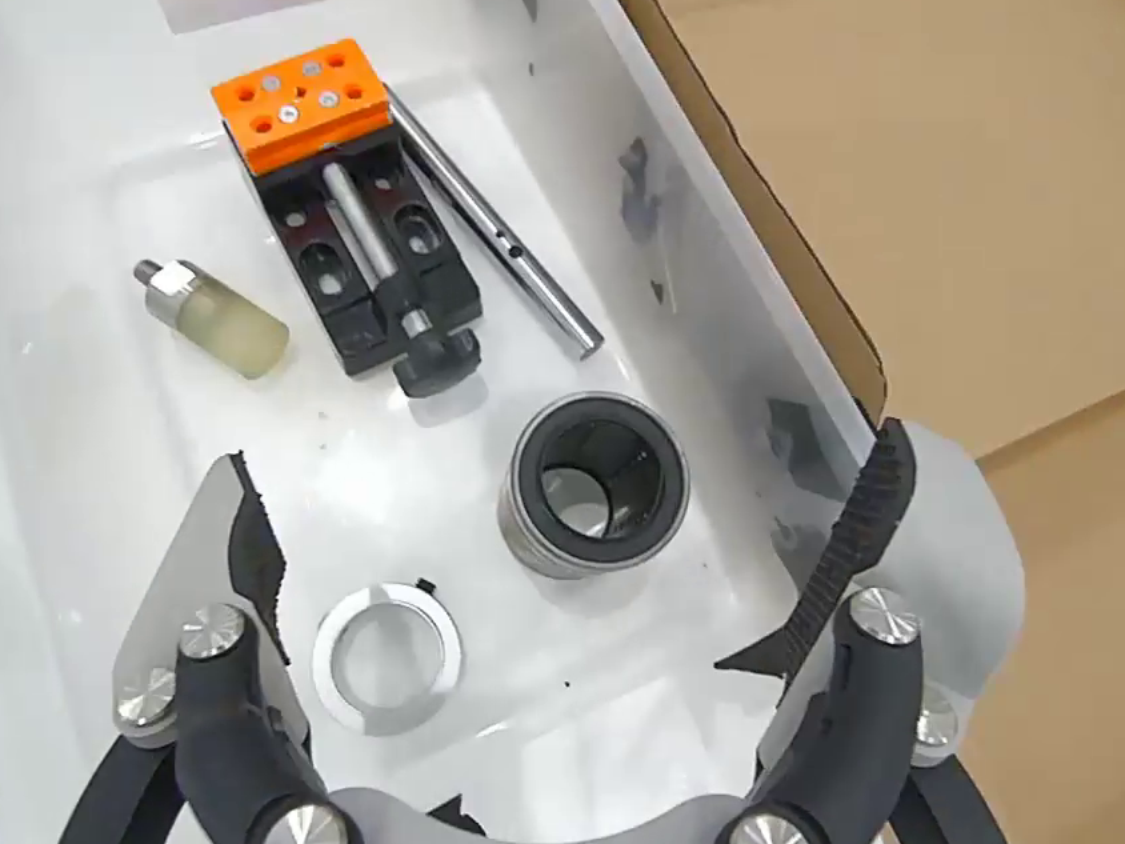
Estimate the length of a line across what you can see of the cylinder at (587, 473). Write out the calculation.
True size ≈ 5.4 cm
Opposite edges: (572, 398), (608, 570)
Size in the image = √((608 − 572)² + (570 − 398)²) = 176 px
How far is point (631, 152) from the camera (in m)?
0.21
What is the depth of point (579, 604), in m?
0.24
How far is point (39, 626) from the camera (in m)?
0.22
